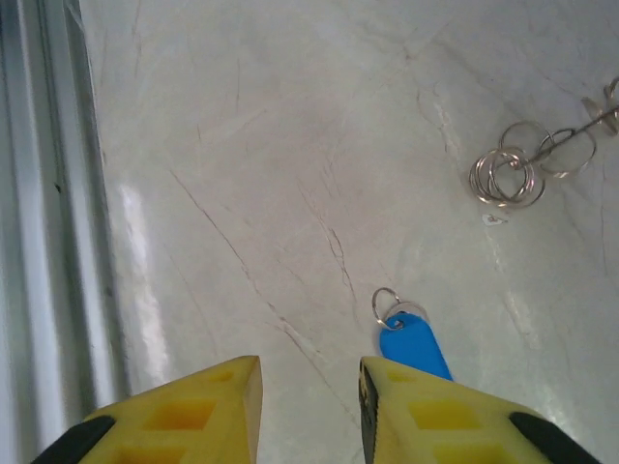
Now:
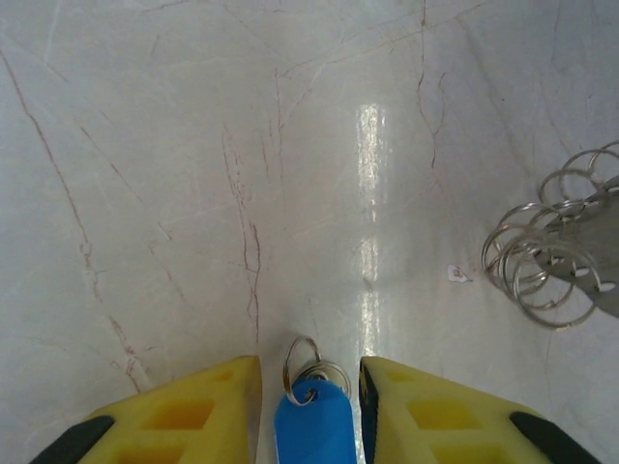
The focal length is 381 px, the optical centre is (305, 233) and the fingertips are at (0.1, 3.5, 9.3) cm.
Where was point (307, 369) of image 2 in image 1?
[392, 308]
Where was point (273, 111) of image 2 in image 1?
[322, 158]
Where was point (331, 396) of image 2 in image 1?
[413, 322]
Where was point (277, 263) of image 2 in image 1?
[353, 248]
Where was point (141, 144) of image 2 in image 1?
[256, 204]
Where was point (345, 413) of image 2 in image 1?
[427, 331]
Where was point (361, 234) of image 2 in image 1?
[406, 214]
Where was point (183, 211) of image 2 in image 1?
[288, 233]
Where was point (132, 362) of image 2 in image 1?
[285, 325]
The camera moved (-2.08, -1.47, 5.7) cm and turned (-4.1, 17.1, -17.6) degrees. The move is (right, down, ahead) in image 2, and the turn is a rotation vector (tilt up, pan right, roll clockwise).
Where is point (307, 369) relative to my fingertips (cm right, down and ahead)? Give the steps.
Match in image 1: (392, 308)
Lens distortion: small
Corrected for the turn = (392, 308) rotated by (4.1, -17.1, 17.6) degrees = (256, 284)
Parallax in y = 284 - 369 = -85 px
Pixels from centre = 284 - 233 = 51 px
Depth = (focal length * move down - pixels from centre * move ahead) / parallax = (381 * (-1.47) - 51 * 5.7) / (-85) = (-560.07 - 290.7) / (-85) = -850.77 / (-85) = 10.0 cm
Right of the camera = (x - centre x) * depth / focal length = (307 - 305) * 10.0 / 381 = 0.1 cm
Down from the camera = (y - centre y) * depth / focal length = (369 - 233) * 10.0 / 381 = 3.6 cm
Offset = (right, down, depth) - fingertips = (0.1, 3.6, 10.0) - (0.1, 3.5, 9.3) = (0.0, 0.1, 0.7) cm
Between the fingers? maybe
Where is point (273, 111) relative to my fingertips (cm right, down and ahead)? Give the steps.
Match in image 1: (322, 158)
Lens distortion: small
Corrected for the turn = (322, 158) rotated by (4.1, -17.1, 17.6) degrees = (235, 119)
Parallax in x = 235 - 273 = -38 px
Pixels from centre = 235 - 305 = -70 px
Depth = (focal length * move right - pixels from centre * move ahead) / parallax = (381 * (-2.08) - (-70) * 5.7) / (-38) = (-792.48 - (-399)) / (-38) = -393.48 / (-38) = 10.4 cm
Right of the camera = (x - centre x) * depth / focal length = (273 - 305) * 10.4 / 381 = -0.9 cm
Down from the camera = (y - centre y) * depth / focal length = (111 - 233) * 10.4 / 381 = -3.3 cm
Offset = (right, down, depth) - fingertips = (-0.9, -3.3, 10.4) - (0.1, 3.5, 9.3) = (-1.0, -6.8, 1.1) cm
Between the fingers? no
